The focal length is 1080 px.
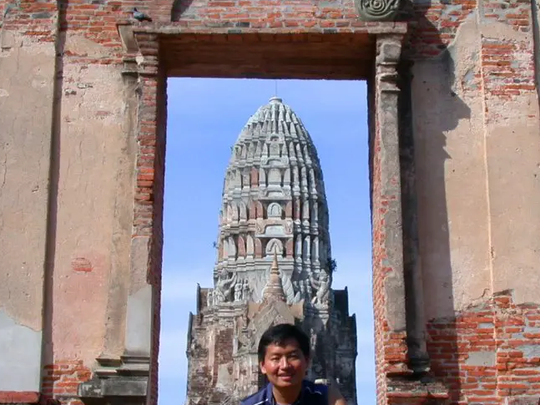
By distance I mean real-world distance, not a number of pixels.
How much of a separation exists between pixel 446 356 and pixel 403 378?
1.72ft

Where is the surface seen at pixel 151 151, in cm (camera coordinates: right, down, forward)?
(-108, -46, 994)

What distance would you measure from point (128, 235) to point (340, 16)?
2885 millimetres

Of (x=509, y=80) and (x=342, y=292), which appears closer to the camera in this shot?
(x=509, y=80)

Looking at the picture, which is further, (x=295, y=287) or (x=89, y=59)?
(x=295, y=287)

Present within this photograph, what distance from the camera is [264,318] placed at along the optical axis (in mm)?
37412

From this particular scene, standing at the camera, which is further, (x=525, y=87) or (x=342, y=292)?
(x=342, y=292)

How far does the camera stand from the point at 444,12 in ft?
34.4

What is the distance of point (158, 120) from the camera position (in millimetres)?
10254

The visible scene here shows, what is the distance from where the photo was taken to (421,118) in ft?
33.6

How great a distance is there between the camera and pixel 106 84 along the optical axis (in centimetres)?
1038

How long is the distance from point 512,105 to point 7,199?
4778 mm

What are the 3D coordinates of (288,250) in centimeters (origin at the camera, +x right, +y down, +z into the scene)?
(76, 201, 4489)

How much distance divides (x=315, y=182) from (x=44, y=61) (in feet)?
119

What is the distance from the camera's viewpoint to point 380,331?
9794 mm

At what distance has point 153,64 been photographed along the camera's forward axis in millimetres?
10162

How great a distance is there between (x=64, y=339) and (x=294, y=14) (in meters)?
3.71

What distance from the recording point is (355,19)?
1021 centimetres

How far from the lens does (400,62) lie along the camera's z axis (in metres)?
10.3

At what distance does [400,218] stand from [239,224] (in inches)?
1425

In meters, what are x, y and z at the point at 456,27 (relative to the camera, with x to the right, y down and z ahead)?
(1.79, -1.68, 10.46)
